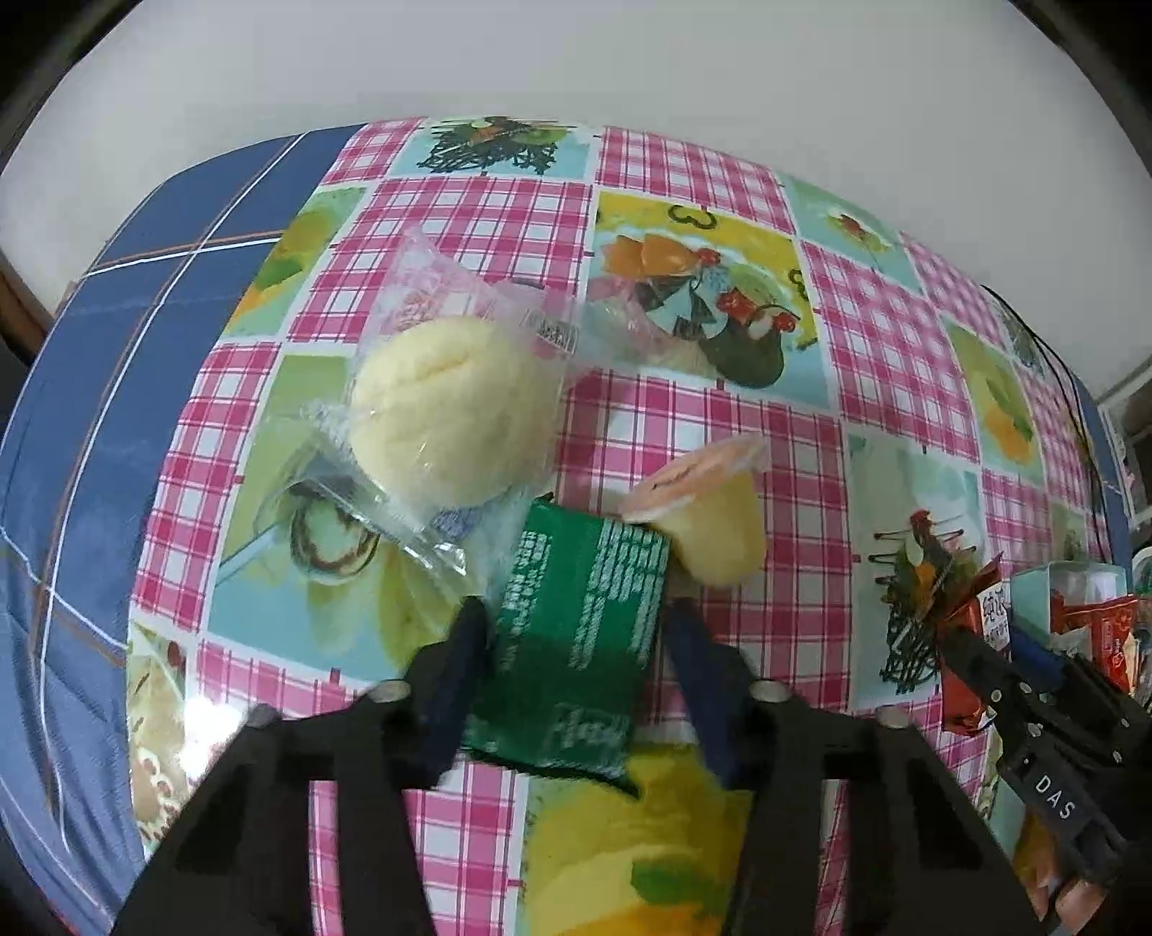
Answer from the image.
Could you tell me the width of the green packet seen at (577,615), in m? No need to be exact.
Something like 0.04 m.
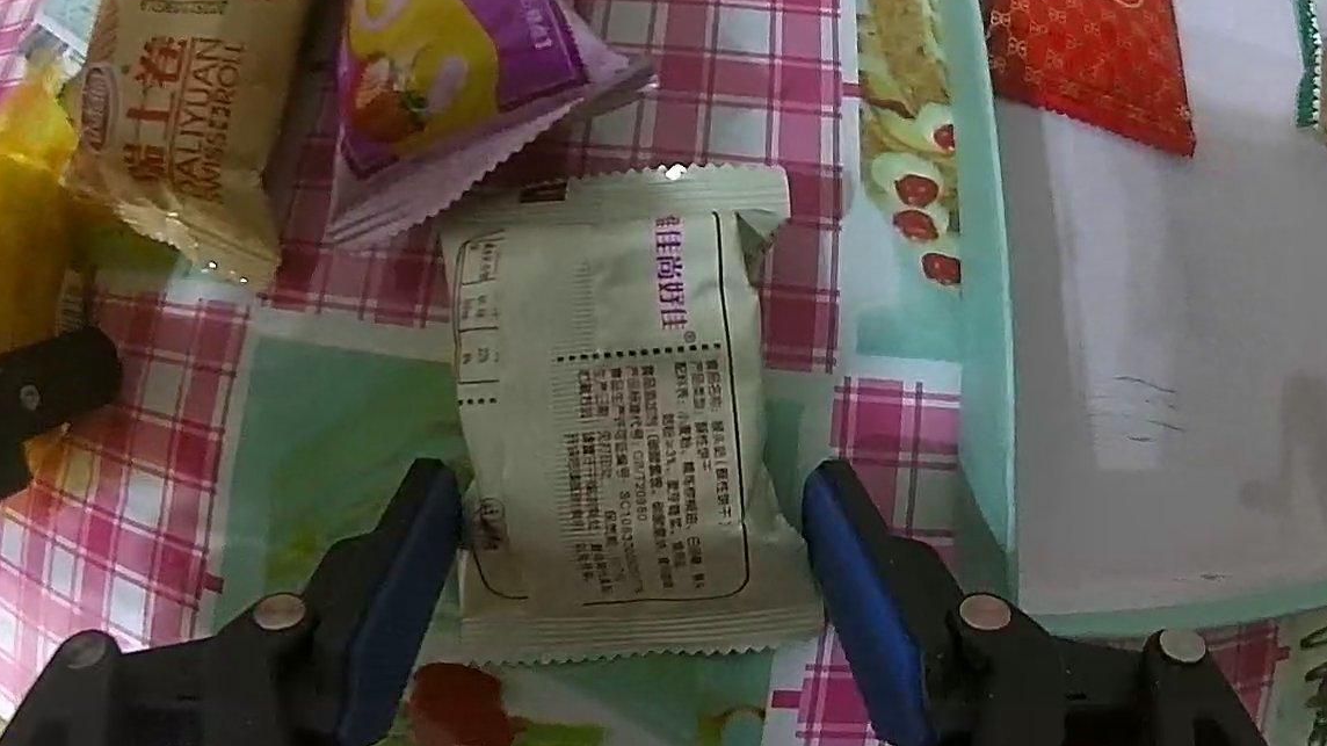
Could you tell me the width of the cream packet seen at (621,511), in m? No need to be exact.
Something like 0.05 m.
